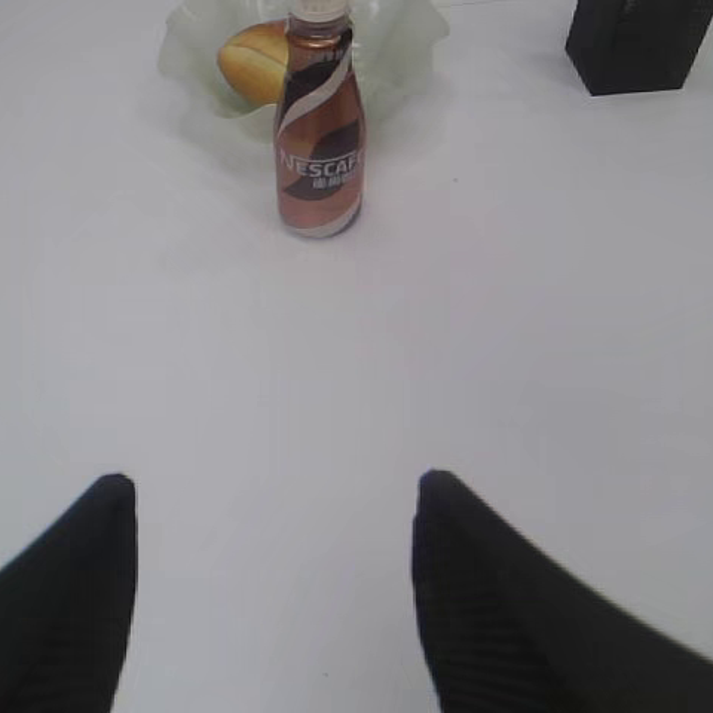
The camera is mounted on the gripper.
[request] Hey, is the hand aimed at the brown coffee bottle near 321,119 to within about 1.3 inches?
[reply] Nope.
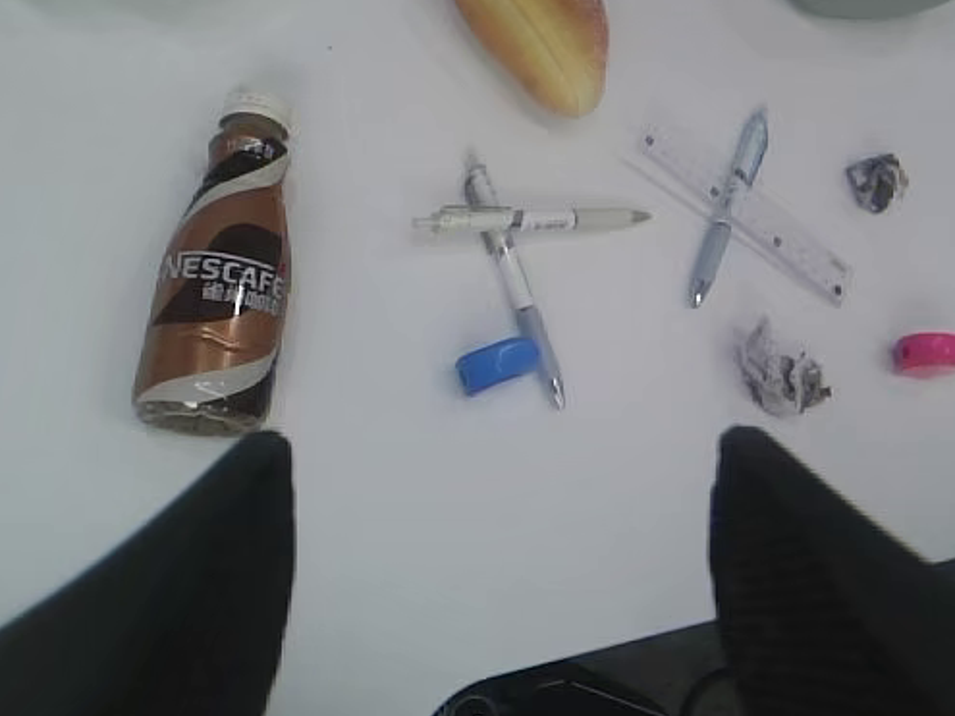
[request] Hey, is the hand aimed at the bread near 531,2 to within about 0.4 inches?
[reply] Nope.
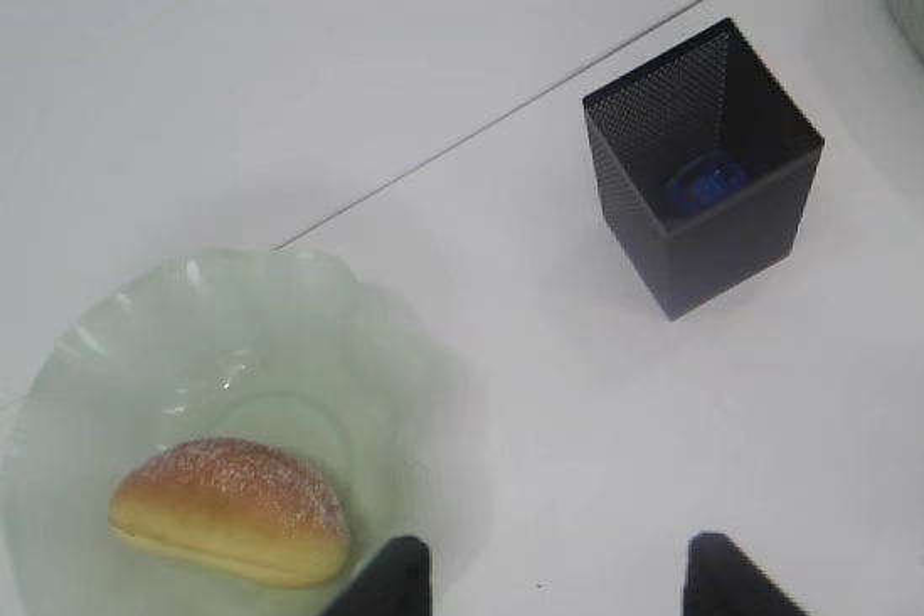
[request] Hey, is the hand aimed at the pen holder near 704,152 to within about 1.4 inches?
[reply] Nope.
